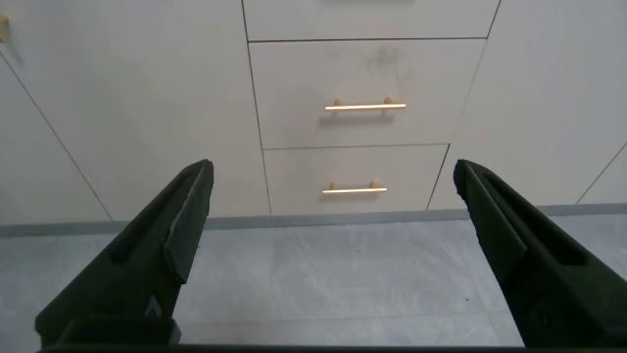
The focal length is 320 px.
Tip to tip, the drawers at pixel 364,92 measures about 424 mm.
